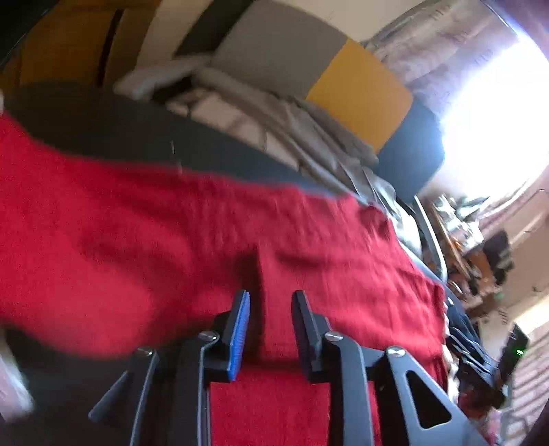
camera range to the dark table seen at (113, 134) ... 18.2cm
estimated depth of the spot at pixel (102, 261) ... 12.6cm
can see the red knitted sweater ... Yes
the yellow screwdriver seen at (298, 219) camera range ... No yellow screwdriver visible
